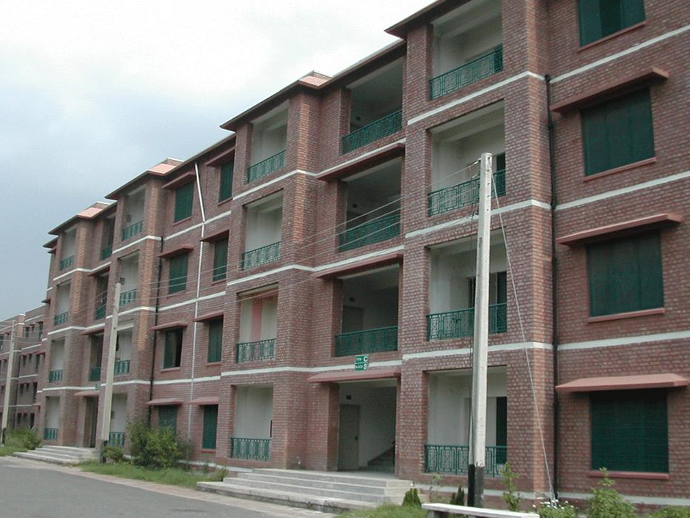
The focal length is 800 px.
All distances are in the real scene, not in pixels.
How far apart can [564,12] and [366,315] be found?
12.0m

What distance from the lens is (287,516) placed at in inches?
703

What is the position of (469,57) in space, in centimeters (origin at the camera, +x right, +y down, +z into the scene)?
(345, -557, 2199)

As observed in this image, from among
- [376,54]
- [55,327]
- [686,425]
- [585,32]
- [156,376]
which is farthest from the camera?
[55,327]

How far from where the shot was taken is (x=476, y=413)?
534 inches

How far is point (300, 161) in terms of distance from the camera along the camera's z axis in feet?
84.8

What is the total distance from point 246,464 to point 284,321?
480 cm

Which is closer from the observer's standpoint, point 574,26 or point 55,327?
point 574,26

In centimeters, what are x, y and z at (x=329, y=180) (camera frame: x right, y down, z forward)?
(-49, -252, 2550)

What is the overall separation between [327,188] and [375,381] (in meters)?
6.46

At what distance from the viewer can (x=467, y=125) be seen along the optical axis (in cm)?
2081

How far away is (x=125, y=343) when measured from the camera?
1535 inches

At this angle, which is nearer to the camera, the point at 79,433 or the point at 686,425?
the point at 686,425

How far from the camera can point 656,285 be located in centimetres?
1571

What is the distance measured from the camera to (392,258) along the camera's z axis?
21876 millimetres

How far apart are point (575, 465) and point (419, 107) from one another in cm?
1013

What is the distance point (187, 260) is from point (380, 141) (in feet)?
44.6

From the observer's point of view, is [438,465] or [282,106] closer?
[438,465]

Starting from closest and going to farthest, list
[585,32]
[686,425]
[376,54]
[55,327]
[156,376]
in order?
[686,425]
[585,32]
[376,54]
[156,376]
[55,327]

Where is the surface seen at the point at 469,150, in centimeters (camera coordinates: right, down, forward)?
(338, -293, 2151)

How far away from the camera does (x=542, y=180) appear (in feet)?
59.6

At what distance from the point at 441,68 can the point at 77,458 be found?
79.1 feet

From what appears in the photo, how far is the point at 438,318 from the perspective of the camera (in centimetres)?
2010
